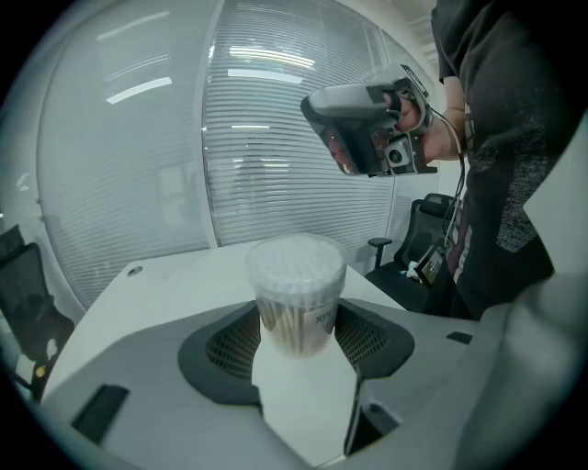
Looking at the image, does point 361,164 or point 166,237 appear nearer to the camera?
point 361,164

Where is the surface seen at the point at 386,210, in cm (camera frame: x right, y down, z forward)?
(60.9, -15.9, 82.8)

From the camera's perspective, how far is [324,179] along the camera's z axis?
0.600 meters

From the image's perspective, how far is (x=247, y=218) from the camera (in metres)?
0.532

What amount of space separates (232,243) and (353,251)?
68.0cm

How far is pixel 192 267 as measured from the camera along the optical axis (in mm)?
376

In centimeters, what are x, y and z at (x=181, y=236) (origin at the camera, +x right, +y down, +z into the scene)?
(-43.6, 0.8, 44.5)

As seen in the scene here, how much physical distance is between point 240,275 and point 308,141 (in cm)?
56.1

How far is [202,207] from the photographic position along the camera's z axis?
434 mm

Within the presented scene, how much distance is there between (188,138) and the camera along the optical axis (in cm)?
34.5

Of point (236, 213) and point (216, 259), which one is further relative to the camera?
point (236, 213)

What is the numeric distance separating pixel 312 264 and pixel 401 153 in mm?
169

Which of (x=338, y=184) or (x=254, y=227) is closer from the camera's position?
(x=254, y=227)

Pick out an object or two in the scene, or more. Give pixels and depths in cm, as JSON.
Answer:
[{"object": "swabs", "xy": [285, 321], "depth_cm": 6.2}]

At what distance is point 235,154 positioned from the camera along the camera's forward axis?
1.438 ft

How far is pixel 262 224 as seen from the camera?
1.847 feet

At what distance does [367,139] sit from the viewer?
0.458 feet

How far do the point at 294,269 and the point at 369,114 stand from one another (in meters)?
0.159
